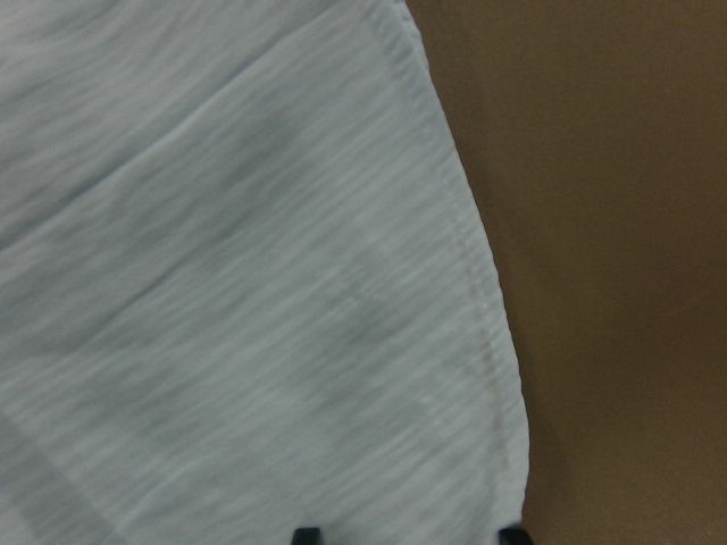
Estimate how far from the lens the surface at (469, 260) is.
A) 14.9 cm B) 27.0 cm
A) 14.9 cm
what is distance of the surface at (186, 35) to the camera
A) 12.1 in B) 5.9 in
B) 5.9 in
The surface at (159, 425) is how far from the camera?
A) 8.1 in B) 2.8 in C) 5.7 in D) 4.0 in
C) 5.7 in
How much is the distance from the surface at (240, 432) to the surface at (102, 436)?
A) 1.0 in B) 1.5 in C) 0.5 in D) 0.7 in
B) 1.5 in
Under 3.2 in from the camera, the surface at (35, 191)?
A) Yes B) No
B) No
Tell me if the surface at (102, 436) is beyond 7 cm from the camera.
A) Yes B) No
A) Yes
